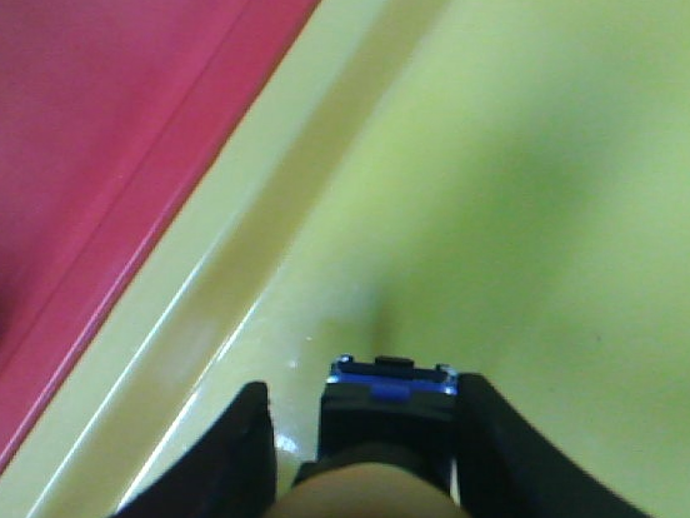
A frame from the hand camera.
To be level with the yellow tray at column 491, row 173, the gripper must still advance 8.8 centimetres.
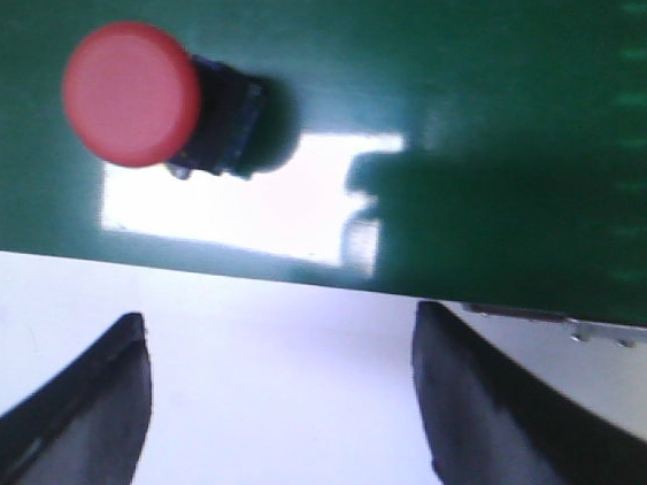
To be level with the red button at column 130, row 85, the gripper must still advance 5.6 centimetres.
